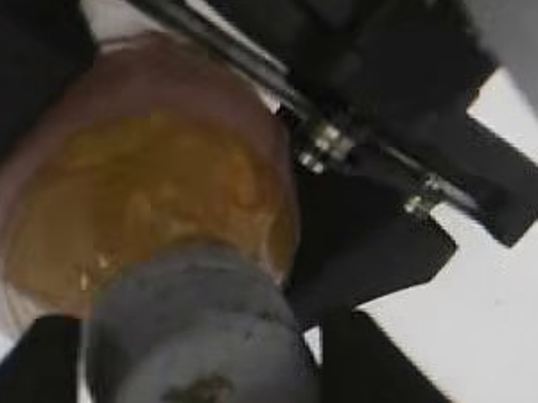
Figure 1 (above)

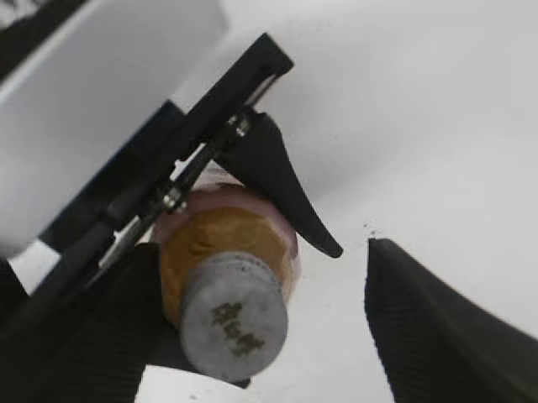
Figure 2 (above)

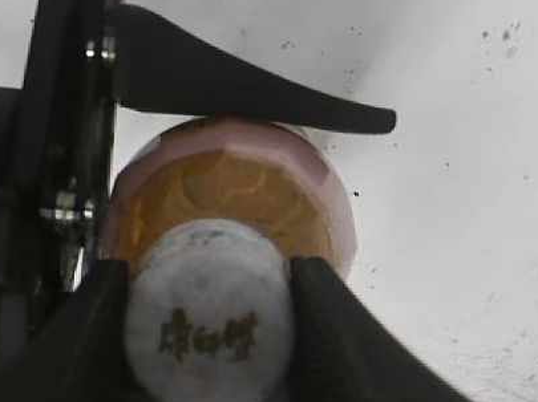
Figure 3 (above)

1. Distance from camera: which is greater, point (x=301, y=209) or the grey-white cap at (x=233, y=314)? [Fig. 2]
Point (x=301, y=209)
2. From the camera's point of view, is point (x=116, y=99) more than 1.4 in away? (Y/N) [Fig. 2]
Y
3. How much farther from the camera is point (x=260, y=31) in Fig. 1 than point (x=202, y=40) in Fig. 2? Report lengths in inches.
1.8 in
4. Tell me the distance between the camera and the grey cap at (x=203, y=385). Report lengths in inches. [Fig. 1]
4.0 in
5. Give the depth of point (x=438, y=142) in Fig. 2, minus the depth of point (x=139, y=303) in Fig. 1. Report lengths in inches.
9.2 in
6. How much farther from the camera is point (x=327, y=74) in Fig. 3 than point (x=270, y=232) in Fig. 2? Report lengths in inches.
6.4 in
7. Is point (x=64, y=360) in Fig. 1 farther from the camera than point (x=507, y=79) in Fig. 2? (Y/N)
N
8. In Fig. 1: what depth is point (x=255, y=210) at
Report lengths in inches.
5.4 in
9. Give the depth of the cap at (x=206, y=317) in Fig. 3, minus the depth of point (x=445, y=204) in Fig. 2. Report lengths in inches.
-9.6 in
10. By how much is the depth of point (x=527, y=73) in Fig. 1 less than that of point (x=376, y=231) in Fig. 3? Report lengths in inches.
9.7 in
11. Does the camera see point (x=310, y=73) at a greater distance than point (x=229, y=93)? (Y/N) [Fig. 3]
Y
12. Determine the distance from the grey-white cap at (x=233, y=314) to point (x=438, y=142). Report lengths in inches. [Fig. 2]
11.3 in
